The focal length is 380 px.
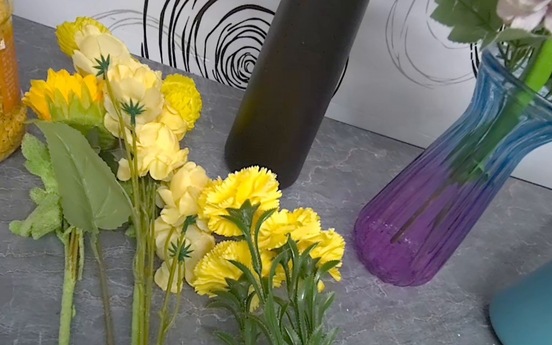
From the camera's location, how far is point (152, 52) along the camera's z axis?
0.60m

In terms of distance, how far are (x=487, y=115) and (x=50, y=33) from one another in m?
0.53

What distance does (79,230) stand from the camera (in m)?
0.31

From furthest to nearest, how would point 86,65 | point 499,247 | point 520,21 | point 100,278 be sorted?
point 499,247, point 86,65, point 100,278, point 520,21

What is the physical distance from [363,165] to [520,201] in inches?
12.73

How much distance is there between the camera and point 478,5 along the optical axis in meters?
0.27

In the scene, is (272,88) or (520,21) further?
(272,88)

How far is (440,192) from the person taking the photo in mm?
364

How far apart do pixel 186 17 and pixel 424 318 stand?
0.49 meters

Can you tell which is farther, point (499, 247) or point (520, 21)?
point (499, 247)

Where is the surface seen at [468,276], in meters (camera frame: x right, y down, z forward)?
(0.246, 0.128, 0.481)

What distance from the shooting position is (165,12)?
1.875ft

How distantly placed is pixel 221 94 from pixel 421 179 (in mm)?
312

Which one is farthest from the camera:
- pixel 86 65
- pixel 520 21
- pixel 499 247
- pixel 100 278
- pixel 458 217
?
pixel 499 247

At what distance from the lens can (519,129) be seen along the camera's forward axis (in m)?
0.32

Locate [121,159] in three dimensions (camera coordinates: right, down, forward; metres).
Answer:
(-0.139, -0.009, 0.336)

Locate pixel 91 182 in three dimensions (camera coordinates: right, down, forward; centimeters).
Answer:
(-14.9, 1.0, 29.8)

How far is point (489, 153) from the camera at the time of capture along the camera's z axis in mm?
337

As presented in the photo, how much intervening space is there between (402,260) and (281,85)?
0.21 meters

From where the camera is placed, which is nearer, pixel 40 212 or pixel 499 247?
pixel 40 212

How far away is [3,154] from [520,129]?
44.0cm

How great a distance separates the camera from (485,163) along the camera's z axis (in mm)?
341

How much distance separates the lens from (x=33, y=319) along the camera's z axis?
0.26 metres
